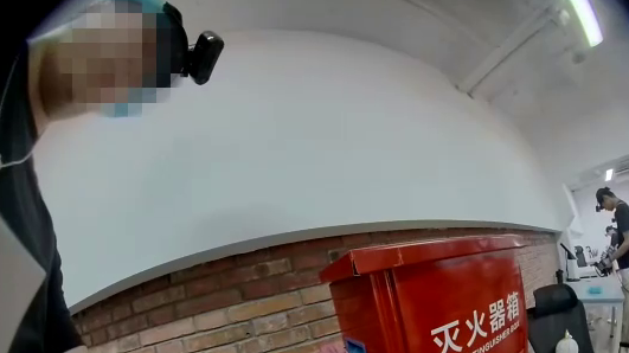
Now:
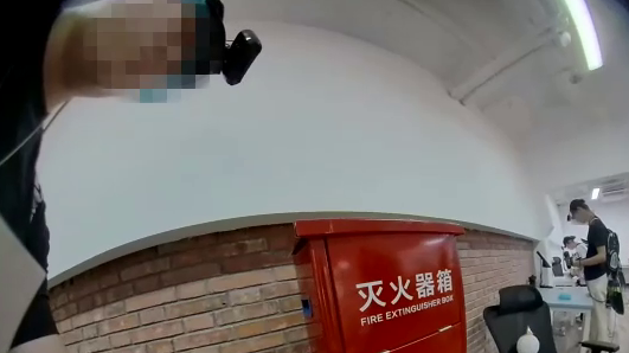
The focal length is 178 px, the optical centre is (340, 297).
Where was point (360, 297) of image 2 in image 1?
[436, 345]
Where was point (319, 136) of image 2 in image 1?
[338, 140]
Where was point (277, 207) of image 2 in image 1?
[301, 223]
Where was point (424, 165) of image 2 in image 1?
[450, 164]
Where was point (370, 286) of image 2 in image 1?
[446, 329]
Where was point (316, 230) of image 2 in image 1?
[381, 263]
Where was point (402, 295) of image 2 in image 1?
[477, 333]
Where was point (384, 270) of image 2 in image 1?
[456, 304]
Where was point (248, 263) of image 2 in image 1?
[271, 287]
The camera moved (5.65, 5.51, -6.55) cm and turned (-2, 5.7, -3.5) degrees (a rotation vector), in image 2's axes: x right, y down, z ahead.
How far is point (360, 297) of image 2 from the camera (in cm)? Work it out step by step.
In image 1: (436, 345)
Lens distortion: too large to triangulate
Depth ≈ 26.3 cm
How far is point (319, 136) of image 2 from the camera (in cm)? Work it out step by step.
In image 1: (338, 140)
Lens distortion: too large to triangulate
Depth ≈ 51.9 cm
